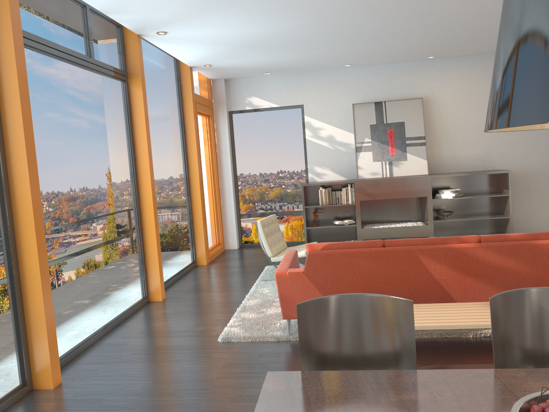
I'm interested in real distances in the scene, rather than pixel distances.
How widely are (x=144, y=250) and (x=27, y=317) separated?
2.22 metres

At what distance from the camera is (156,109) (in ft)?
21.1

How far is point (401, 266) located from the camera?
389 cm

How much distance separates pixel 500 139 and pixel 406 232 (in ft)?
7.72

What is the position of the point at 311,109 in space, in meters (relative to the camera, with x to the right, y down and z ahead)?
(0.68, -1.68, 8.64)

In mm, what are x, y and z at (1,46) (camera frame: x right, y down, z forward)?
(-1924, -1093, 3356)

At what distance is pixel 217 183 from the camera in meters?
8.70

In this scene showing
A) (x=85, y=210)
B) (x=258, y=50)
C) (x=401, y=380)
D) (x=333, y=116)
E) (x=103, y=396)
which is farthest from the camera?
(x=333, y=116)

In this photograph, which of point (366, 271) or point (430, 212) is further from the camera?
point (430, 212)

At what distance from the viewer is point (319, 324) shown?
2039 mm

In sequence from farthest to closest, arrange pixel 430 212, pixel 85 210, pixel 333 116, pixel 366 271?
pixel 333 116 > pixel 430 212 > pixel 85 210 > pixel 366 271

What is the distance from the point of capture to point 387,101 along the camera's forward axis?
831 centimetres

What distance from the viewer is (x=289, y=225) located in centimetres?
896

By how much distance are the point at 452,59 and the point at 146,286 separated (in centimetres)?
631

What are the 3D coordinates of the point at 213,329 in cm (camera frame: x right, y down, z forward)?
(-59, 123, 461)

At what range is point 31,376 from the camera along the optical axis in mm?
3556

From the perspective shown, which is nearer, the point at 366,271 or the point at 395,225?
the point at 366,271

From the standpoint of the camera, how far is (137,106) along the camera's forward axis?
5.55m

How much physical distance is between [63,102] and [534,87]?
4088 mm

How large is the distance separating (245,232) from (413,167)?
3285mm

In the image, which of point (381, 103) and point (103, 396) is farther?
point (381, 103)

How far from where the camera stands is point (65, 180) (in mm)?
4205

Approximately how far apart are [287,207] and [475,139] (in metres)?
3.53
